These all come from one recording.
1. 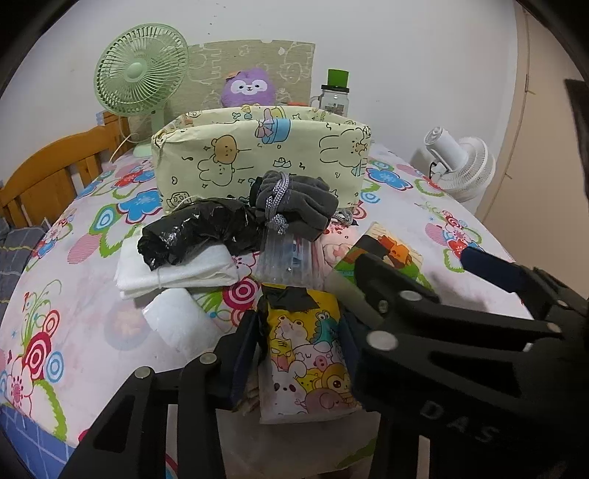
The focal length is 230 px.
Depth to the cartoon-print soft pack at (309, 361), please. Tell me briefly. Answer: Roughly 0.092 m.
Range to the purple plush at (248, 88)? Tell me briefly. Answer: 0.435 m, roughly.
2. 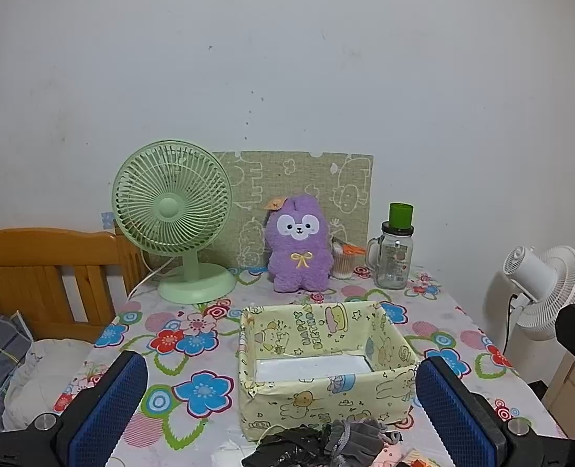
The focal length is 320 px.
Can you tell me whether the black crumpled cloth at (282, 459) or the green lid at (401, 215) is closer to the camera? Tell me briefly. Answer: The black crumpled cloth, by the look of it.
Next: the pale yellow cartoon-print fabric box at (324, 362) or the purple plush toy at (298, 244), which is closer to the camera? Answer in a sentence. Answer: That would be the pale yellow cartoon-print fabric box.
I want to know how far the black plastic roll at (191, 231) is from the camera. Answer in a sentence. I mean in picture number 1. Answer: The camera is 0.132 m from the black plastic roll at (191, 231).
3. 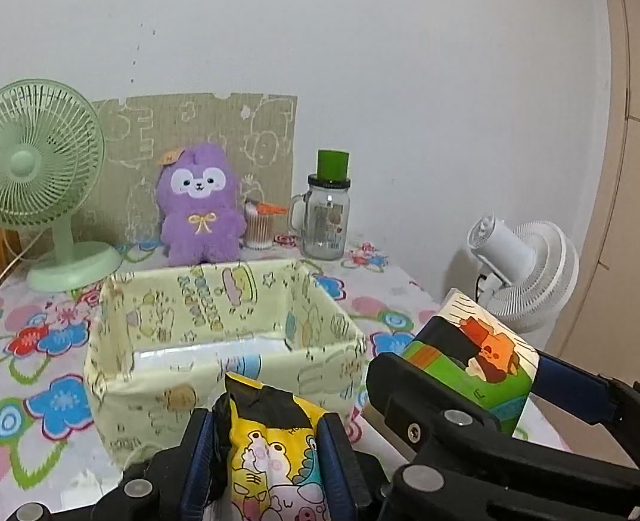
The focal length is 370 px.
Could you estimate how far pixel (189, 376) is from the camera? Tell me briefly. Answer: Close to 0.204 m.
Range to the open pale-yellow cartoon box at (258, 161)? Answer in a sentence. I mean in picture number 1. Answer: I'd estimate 0.179 m.
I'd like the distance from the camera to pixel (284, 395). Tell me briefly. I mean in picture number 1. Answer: 0.080 m from the camera.
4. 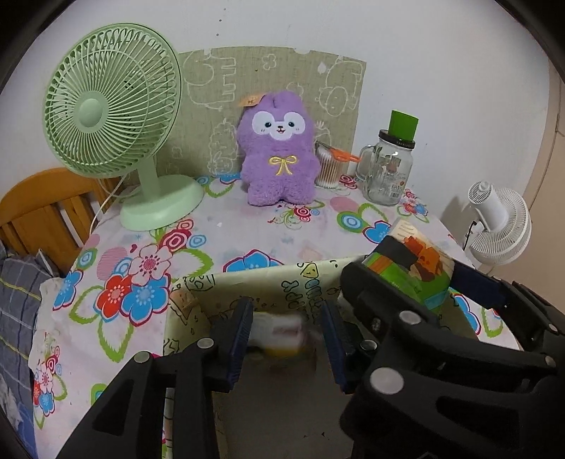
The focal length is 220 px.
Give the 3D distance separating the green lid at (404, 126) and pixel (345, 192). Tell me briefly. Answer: Just about 0.181 m.
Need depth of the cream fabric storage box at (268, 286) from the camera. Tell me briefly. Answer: Roughly 0.140 m.
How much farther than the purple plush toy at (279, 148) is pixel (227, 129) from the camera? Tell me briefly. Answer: 0.067 m.
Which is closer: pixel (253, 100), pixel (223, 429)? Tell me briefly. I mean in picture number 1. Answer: Pixel (223, 429).
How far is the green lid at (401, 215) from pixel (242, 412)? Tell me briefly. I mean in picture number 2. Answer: Looks like 0.506 m.
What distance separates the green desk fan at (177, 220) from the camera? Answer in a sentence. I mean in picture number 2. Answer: Its depth is about 0.532 m.
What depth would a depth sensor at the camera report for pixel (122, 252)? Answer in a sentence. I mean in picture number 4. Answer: That's 0.264 m.
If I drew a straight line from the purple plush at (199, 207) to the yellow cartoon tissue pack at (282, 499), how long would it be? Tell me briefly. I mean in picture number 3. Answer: Just about 0.534 m.
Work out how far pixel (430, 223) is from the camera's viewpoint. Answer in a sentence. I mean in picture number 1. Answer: Its depth is about 0.250 m.
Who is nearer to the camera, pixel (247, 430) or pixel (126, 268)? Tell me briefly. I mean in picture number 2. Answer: Pixel (247, 430).
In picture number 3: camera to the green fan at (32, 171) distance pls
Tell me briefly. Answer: Around 0.348 m.
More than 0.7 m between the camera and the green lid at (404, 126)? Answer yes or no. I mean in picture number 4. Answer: No.
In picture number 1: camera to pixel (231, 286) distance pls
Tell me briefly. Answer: Close to 0.163 m.
